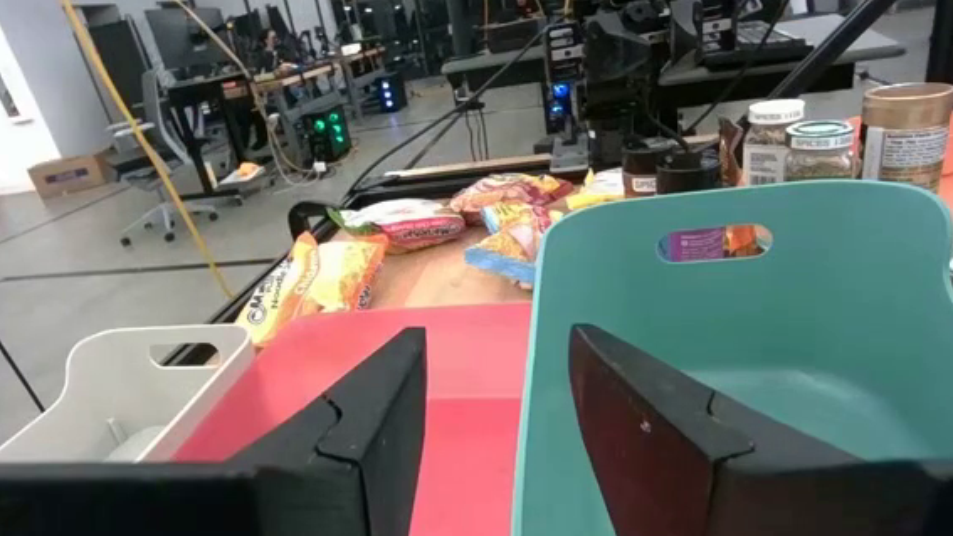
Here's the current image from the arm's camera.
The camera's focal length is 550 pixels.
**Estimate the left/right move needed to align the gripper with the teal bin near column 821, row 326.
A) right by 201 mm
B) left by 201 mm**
A

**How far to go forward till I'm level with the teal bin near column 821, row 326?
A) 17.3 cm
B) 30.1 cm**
A

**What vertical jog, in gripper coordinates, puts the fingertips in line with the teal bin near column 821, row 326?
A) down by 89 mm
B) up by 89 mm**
A

